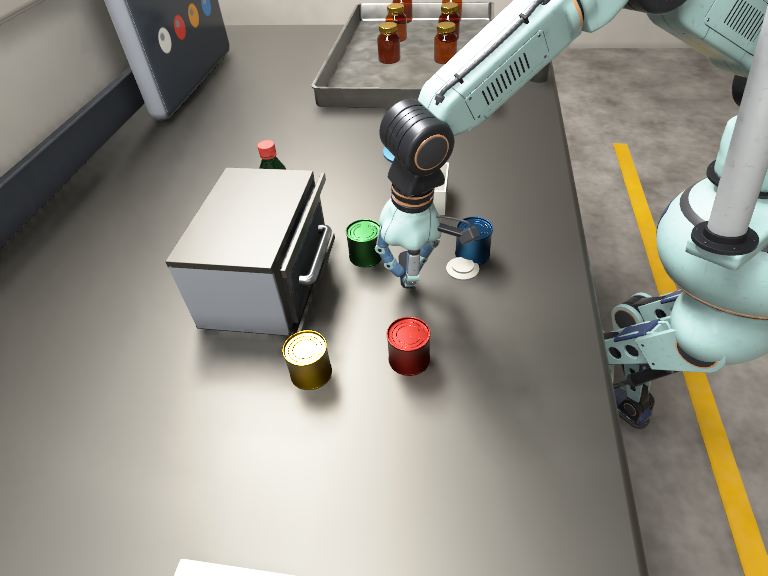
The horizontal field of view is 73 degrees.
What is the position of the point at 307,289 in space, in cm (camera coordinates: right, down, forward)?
(-12.5, 0.2, 85.0)

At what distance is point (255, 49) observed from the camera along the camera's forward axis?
1.667 m

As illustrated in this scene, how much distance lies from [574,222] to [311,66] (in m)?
0.971

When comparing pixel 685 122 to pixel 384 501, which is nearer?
pixel 384 501

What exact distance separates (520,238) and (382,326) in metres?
0.320

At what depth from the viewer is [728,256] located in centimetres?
78.5

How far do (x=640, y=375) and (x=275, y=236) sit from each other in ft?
3.127

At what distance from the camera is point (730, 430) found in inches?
62.31

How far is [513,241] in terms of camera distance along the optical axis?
0.945 meters

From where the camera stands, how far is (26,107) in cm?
107.6

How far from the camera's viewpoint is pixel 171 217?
105.3 centimetres

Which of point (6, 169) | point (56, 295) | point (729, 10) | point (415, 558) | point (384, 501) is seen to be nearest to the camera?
point (415, 558)

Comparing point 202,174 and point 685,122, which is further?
point 685,122

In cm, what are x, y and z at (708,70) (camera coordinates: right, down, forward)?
(205.5, -137.7, 330.0)

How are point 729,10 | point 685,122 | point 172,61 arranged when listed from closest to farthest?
1. point 729,10
2. point 172,61
3. point 685,122

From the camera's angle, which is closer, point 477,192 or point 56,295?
point 56,295

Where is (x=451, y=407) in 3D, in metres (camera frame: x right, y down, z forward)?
(0.092, 0.163, 0.711)

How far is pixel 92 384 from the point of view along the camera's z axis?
0.771 metres

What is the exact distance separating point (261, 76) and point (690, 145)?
2283mm

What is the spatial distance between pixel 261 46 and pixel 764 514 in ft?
6.590

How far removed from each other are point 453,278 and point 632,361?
603 mm

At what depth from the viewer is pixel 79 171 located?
1.198 metres

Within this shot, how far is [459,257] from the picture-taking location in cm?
90.5
